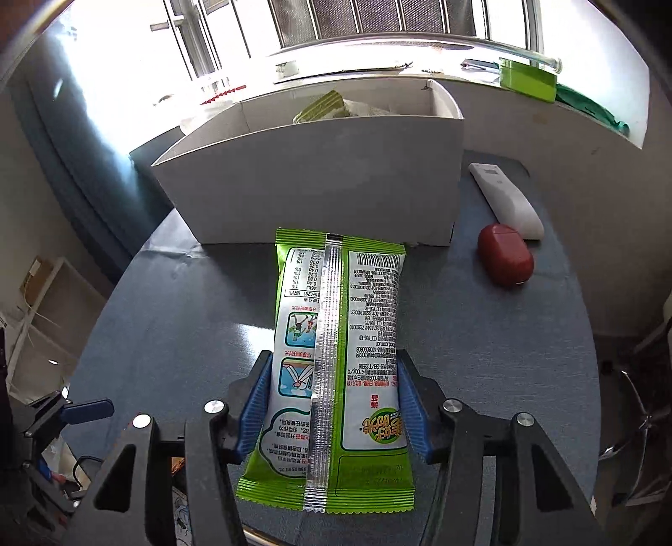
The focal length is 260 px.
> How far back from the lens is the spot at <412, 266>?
211 millimetres from the camera.
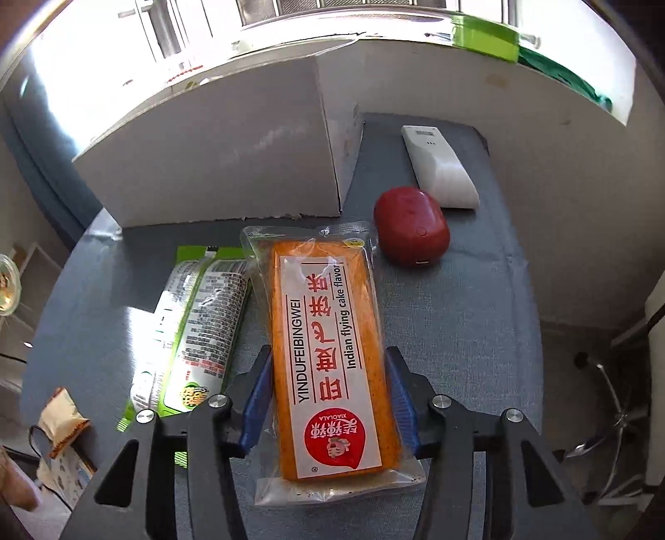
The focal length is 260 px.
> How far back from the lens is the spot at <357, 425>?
95 millimetres from the camera.
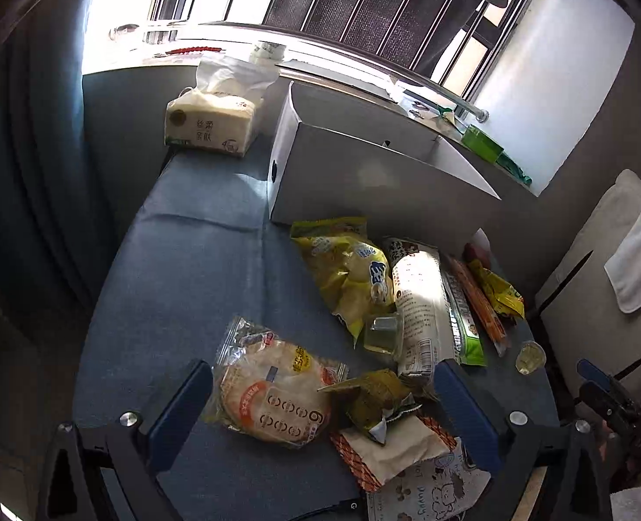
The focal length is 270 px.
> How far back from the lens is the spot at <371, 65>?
719 millimetres from the camera.
